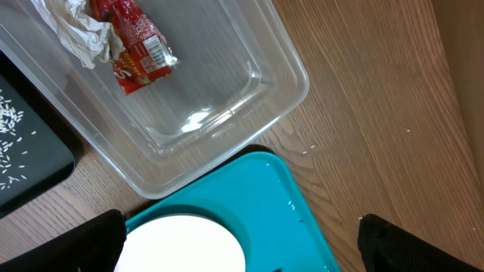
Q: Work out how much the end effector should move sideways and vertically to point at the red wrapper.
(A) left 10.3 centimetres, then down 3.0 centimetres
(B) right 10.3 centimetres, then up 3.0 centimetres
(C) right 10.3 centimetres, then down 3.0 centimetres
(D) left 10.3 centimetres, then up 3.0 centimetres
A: D
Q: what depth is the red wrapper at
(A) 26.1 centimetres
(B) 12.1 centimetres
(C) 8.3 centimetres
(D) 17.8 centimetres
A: A
